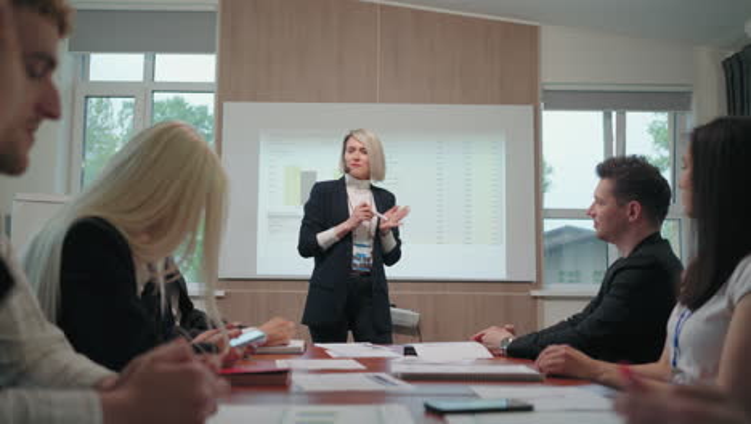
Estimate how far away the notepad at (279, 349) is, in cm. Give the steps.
Opposite edges: (257, 347), (306, 347)
True size across the line of sight ≈ 15.5 cm
Size in the image = 306 - 257 = 49 px
Focal length ≈ 650 px
Distance = focal length * true size / size in the image = 650 * 15.5 / 49 = 205.6 cm
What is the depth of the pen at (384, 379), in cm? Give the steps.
Opposite edges: (370, 377), (399, 384)
True size across the line of sight ≈ 6.7 cm
Size in the image = sqrt((399 - 370)^2 + (384 - 377)^2) = 30 px
Distance = focal length * true size / size in the image = 650 * 6.7 / 30 = 145.2 cm
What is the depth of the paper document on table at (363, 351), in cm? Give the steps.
Opposite edges: (323, 350), (400, 352)
True size across the line of sight ≈ 24.8 cm
Size in the image = sqrt((400 - 323)^2 + (352 - 350)^2) = 77 px
Distance = focal length * true size / size in the image = 650 * 24.8 / 77 = 209.4 cm
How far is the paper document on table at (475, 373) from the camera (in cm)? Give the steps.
Opposite edges: (390, 371), (540, 373)
True size across the line of sight ≈ 34.9 cm
Size in the image = sqrt((540 - 390)^2 + (373 - 371)^2) = 150 px
Distance = focal length * true size / size in the image = 650 * 34.9 / 150 = 151.2 cm
